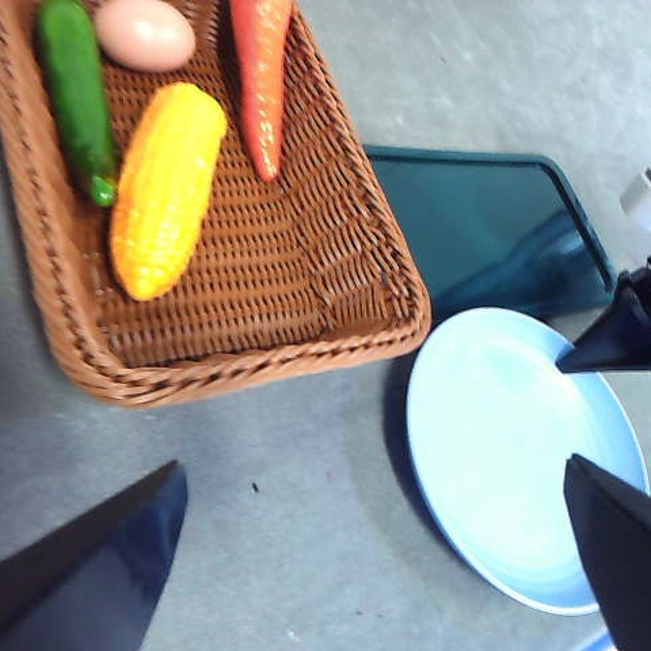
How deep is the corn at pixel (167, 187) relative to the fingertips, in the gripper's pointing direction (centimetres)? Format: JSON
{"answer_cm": 21.3}
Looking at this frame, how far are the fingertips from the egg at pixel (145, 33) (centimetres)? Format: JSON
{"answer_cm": 35.4}
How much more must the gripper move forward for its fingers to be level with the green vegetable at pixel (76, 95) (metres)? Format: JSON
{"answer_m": 0.254}
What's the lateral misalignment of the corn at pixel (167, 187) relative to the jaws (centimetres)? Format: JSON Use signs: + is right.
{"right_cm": -10.8}
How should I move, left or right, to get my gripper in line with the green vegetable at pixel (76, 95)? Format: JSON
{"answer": "left"}
